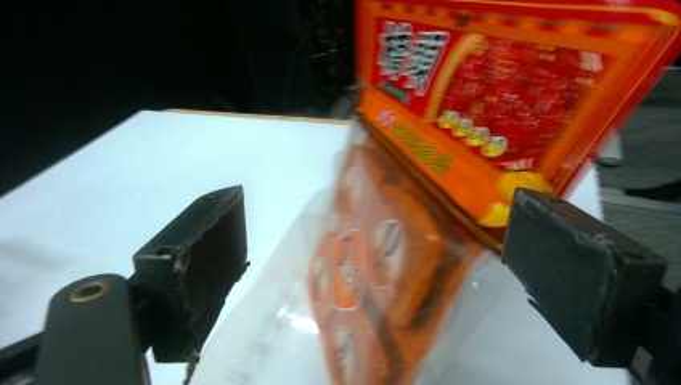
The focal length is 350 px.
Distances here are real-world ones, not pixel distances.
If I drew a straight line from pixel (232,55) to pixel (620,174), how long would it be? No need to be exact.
roughly 1629 millimetres
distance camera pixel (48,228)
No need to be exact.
roughly 469 millimetres
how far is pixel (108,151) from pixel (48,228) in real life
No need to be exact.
roughly 198 millimetres
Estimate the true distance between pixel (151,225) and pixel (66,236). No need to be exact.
roughly 119 millimetres
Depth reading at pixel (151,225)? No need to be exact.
roughly 441 millimetres
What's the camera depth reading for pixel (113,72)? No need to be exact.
roughly 1290 millimetres
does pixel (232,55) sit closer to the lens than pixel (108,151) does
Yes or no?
no
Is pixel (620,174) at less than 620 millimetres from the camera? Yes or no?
no
